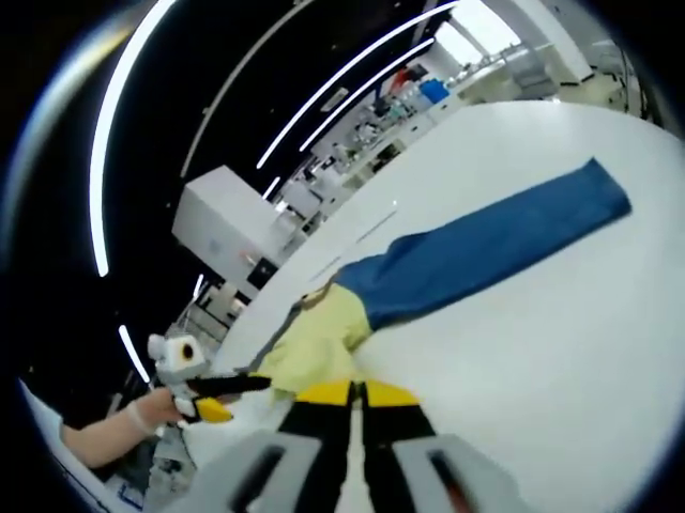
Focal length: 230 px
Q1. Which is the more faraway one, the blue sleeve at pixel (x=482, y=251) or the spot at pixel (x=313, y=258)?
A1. spot at pixel (x=313, y=258)

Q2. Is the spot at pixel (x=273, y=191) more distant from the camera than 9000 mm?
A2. no

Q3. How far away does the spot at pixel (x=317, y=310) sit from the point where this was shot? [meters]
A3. 0.40

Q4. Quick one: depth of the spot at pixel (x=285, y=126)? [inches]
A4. 158

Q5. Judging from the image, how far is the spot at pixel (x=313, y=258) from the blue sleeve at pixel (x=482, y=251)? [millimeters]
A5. 628

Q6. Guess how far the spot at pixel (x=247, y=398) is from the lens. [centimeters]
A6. 39

